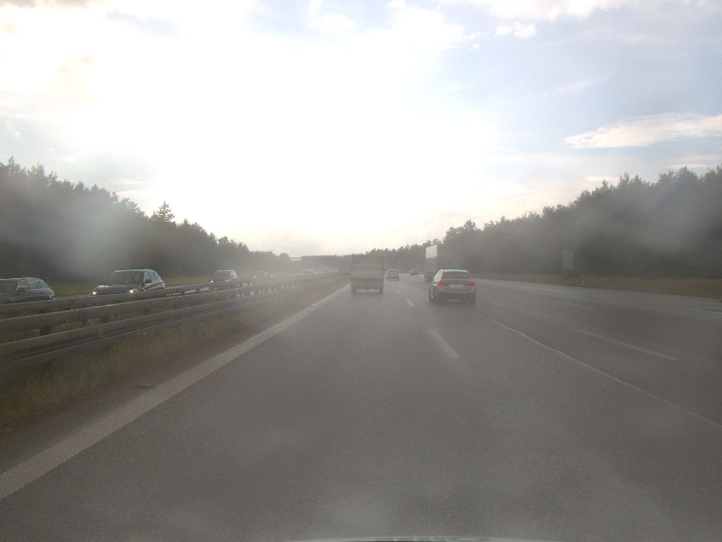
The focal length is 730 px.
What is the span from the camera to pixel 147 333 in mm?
11499

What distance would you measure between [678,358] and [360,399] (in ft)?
22.0

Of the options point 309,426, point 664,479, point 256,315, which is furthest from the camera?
point 256,315

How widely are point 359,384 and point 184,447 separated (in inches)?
148

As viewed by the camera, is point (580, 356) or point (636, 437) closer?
point (636, 437)

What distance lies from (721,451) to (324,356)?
7.57m

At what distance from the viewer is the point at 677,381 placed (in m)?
9.74

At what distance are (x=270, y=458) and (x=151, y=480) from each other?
1013 mm

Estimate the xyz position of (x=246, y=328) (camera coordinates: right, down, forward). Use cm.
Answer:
(-284, 135, 1827)

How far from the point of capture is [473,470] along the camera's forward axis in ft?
18.0

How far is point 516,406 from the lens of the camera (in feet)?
25.7

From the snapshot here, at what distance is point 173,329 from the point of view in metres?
14.9

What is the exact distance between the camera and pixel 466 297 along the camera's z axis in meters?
29.9

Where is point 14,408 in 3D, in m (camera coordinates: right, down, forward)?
(-3.38, 1.27, 7.29)

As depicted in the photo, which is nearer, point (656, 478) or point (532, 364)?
point (656, 478)

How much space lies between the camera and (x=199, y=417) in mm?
7385

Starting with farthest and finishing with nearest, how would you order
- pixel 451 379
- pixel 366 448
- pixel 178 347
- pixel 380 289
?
pixel 380 289 > pixel 178 347 > pixel 451 379 > pixel 366 448

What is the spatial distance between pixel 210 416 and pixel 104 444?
52.5 inches

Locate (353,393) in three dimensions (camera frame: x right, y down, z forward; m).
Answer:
(-0.09, 1.41, 8.87)

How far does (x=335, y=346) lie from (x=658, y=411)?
7.44 m

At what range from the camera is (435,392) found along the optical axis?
28.8 feet

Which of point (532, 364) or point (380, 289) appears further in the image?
point (380, 289)

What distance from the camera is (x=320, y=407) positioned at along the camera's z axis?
8.13m
